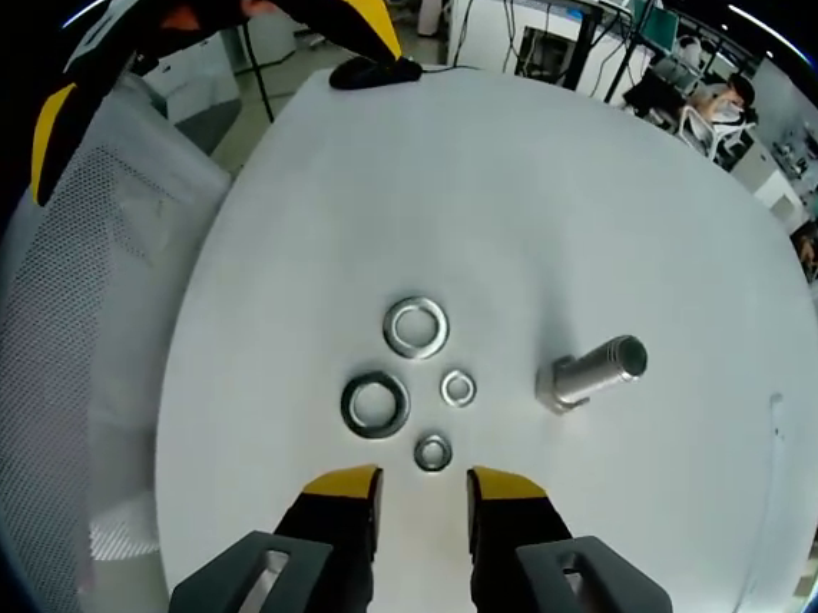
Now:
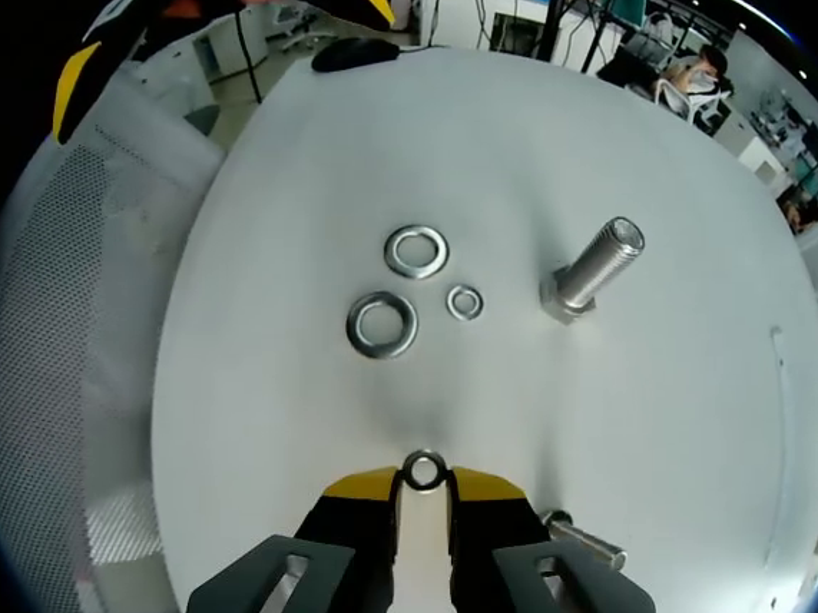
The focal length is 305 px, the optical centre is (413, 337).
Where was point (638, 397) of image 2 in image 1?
[617, 484]
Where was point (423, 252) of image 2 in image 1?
[422, 330]
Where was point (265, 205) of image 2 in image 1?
[267, 252]
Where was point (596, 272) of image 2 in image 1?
[593, 382]
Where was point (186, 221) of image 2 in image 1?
[189, 252]
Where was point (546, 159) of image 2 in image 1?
[564, 219]
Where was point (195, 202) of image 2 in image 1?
[199, 232]
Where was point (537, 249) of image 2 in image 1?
[541, 333]
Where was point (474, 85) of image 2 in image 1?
[498, 120]
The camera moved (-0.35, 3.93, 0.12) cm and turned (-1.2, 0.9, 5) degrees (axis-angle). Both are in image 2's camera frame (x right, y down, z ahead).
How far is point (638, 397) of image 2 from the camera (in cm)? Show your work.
Same point in image 1: (617, 484)
Lens distortion: too large to triangulate
Depth by eye ≈ 13.9 cm
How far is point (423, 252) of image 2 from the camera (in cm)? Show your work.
Same point in image 1: (422, 330)
Lens distortion: small
Corrected for the turn = (422, 330) rotated by (1.2, -0.9, -5) degrees = (416, 323)
Shift in y = 323 - 252 = 71 px
Pixels from centre = 323 - 337 = -14 px
Depth = (focal length * move down - pixels from centre * move ahead) / shift = (305 * 3.93 - (-14) * 0.12) / 71 = (1198.65 - (-1.68)) / 71 = 1200.33 / 71 = 16.9 cm
